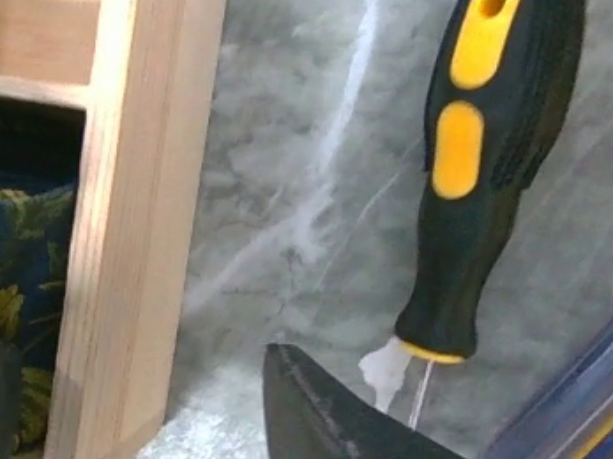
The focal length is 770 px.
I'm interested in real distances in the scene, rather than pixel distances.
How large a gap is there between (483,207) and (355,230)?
0.033 metres

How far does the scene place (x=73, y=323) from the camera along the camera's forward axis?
0.450 ft

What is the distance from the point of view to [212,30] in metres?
0.178

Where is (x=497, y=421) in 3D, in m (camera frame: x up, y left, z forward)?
(-0.043, -0.042, 0.180)

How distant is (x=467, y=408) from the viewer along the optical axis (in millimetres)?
181

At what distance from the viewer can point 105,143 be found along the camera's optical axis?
5.33 inches

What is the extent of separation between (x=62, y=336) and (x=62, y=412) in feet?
0.048

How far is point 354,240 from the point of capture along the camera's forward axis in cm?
18.3

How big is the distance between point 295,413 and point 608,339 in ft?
0.272

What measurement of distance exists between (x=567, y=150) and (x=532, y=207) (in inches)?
0.54

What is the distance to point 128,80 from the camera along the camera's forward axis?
0.136m

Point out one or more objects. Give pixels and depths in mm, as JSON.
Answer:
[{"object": "yellow-black screwdriver", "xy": [488, 143], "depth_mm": 155}]

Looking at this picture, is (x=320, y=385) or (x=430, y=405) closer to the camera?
(x=320, y=385)

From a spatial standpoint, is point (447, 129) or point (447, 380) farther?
point (447, 380)

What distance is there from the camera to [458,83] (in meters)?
0.156

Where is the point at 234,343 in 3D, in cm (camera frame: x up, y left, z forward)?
(-2.8, 1.8, 18.9)

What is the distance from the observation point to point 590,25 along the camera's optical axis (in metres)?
0.172

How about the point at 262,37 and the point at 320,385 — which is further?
the point at 262,37
